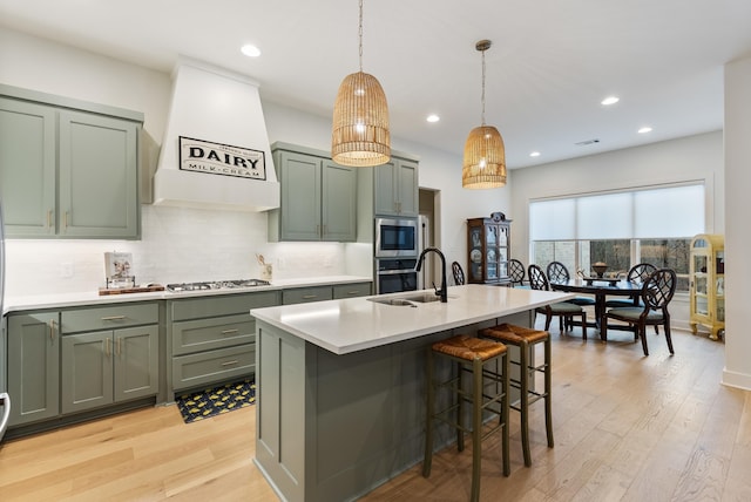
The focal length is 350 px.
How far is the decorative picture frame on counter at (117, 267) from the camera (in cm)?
295.1
